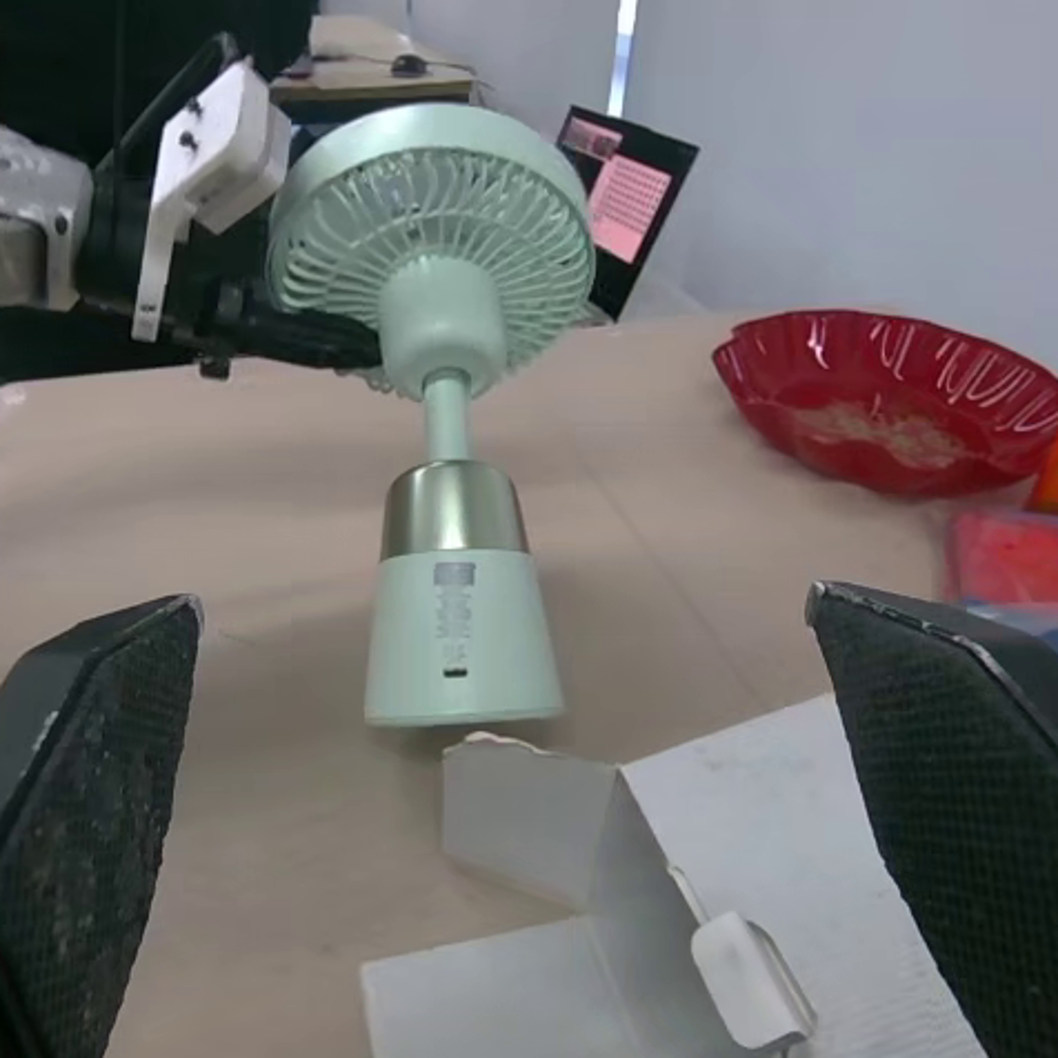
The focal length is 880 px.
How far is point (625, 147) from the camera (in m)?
1.00
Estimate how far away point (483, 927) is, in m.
0.31
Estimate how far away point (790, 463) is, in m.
0.57
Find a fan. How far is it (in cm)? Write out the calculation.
Position in the image: (430, 223)
Endpoints: (420, 105), (461, 721)
Span in pixels = √((461 − 420)² + (721 − 105)²) = 617 px
Physical span ≈ 23.1 cm
Depth = focal length × physical span ÷ span in pixels = 880 × 23.1 ÷ 617 = 32.9 cm
